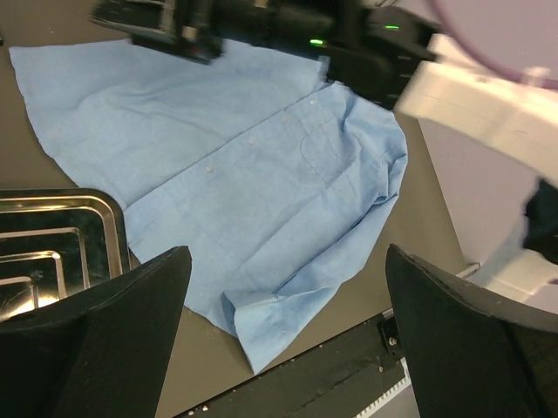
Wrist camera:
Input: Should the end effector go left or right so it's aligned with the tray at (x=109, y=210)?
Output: Left.
